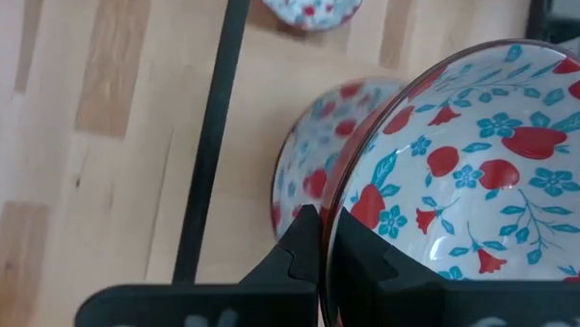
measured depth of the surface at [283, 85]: 20.8 centimeters
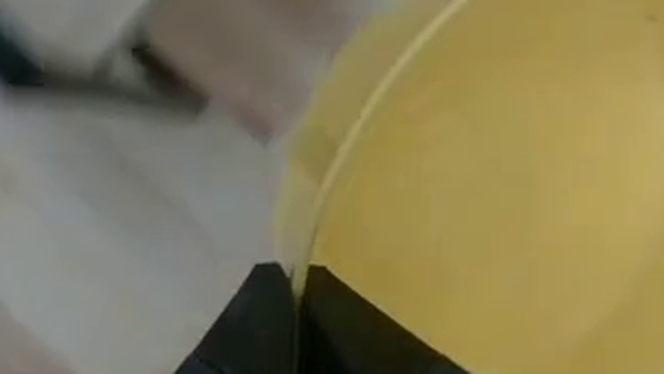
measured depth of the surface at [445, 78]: 13.2 centimeters
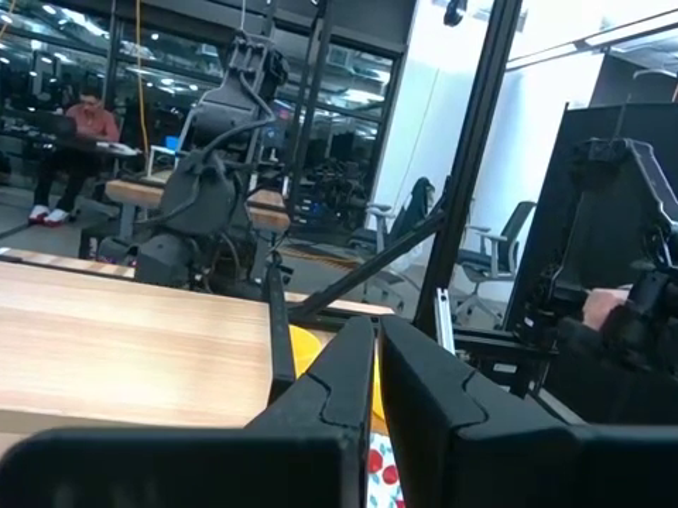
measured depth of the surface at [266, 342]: 32.8 centimeters
